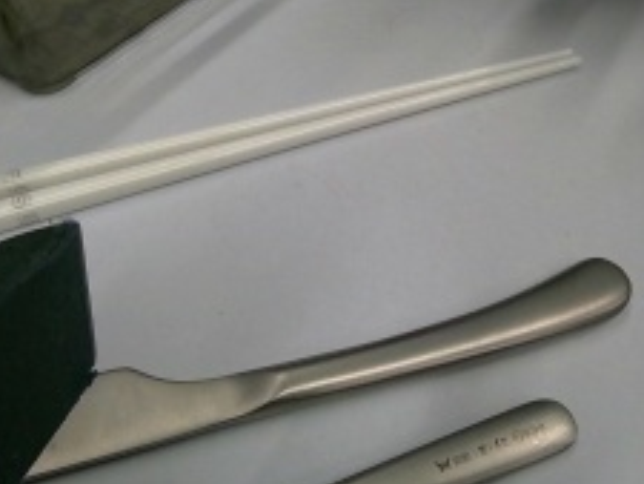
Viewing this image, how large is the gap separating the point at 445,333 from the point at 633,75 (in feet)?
0.524

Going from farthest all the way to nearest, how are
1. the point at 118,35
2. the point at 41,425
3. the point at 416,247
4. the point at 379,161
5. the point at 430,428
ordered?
the point at 118,35, the point at 379,161, the point at 416,247, the point at 430,428, the point at 41,425

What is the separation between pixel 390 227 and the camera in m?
0.186

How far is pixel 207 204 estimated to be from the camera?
187 millimetres

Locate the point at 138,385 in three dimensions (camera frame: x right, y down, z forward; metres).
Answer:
(-0.043, 0.034, 0.150)

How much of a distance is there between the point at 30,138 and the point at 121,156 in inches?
1.24

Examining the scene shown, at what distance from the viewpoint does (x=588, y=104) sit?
232 millimetres

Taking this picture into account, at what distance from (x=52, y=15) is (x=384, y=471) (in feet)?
0.551

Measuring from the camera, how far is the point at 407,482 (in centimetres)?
13.8

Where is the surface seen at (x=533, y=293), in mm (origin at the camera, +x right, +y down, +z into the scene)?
(58, 14, 170)

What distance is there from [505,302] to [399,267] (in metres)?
0.030

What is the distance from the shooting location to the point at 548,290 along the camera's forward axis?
0.170 meters

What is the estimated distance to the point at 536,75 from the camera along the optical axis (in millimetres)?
242

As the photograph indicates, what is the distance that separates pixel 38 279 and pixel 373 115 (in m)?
0.161

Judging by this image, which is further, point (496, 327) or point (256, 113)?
point (256, 113)

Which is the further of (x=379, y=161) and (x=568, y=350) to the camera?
(x=379, y=161)

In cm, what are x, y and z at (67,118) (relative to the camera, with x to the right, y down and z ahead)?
(-8.5, -4.1, 20.6)

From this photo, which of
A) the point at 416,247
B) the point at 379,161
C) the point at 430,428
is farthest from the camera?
the point at 379,161

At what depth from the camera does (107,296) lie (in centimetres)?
16.5

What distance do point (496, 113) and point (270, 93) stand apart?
0.083 metres

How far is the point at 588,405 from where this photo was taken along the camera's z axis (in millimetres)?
154

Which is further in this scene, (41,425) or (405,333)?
(405,333)

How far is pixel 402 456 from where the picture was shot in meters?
0.142
